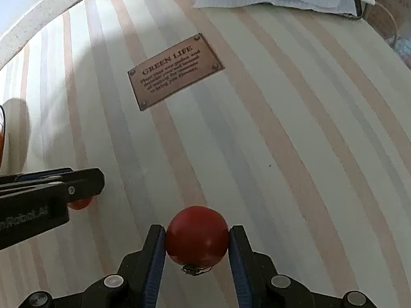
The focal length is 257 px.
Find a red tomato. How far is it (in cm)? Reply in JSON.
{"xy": [197, 236], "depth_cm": 10.9}
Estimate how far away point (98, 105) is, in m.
0.214
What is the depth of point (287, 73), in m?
0.171
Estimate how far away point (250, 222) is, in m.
0.153
